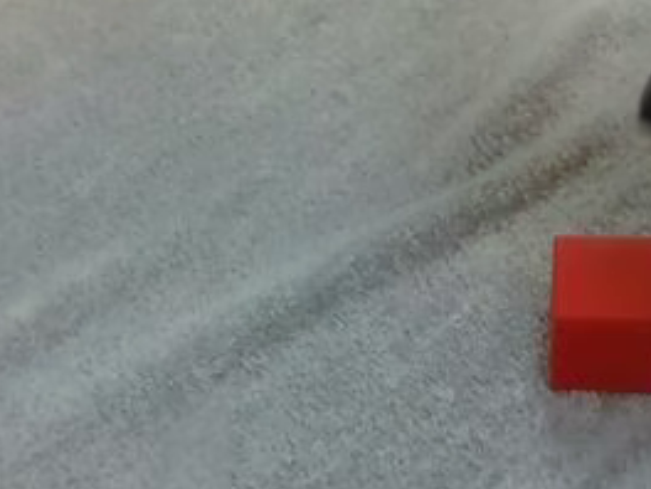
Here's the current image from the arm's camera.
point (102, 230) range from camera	0.63 m
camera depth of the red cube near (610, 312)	0.51 m
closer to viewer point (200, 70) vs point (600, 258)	point (600, 258)
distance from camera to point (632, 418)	0.54 m
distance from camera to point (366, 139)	0.66 m
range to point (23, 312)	0.60 m
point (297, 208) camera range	0.63 m
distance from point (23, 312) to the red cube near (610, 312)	0.23 m
